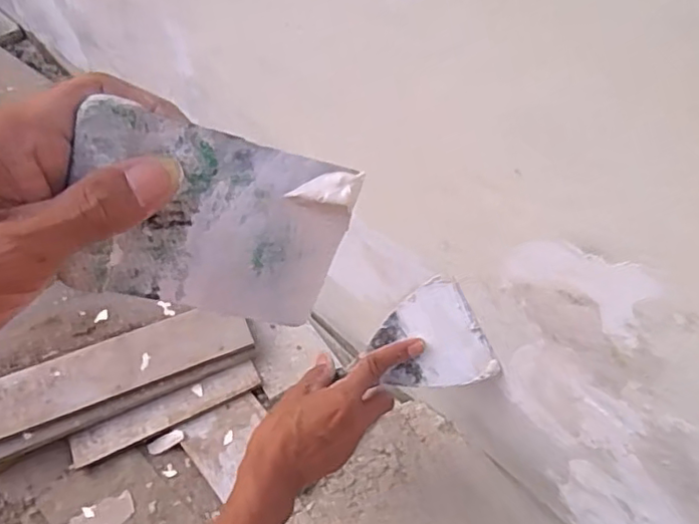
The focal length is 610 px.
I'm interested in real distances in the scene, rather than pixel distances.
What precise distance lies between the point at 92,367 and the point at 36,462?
4.18 inches

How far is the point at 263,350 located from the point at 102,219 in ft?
1.572

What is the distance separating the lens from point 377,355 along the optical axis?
1.665 ft

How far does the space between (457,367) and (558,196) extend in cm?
19.1

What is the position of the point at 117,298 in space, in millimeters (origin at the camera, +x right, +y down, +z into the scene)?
(-263, 41, 691)

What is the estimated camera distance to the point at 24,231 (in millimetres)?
202

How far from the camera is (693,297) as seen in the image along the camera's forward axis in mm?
353

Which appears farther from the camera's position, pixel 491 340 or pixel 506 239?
pixel 491 340

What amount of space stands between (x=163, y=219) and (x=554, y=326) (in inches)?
12.10

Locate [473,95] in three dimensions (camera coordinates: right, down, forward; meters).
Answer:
(0.081, -0.108, 0.398)

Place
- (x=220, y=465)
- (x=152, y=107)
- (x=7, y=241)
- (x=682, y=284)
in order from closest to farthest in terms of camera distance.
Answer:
(x=7, y=241) → (x=152, y=107) → (x=682, y=284) → (x=220, y=465)

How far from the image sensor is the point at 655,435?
16.69 inches

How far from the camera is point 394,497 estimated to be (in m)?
0.588

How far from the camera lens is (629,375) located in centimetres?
41.6

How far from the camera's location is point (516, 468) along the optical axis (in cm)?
58.0

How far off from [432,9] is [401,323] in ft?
0.826

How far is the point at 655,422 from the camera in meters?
0.417

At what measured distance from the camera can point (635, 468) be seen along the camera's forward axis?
17.94 inches

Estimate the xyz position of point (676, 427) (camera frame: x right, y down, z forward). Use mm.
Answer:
(218, 110, 407)

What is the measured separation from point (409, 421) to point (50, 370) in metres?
0.376

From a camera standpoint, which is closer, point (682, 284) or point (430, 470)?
point (682, 284)

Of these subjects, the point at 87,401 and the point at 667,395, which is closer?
the point at 667,395

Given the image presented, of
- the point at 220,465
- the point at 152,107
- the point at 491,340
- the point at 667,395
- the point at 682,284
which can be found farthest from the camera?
the point at 220,465
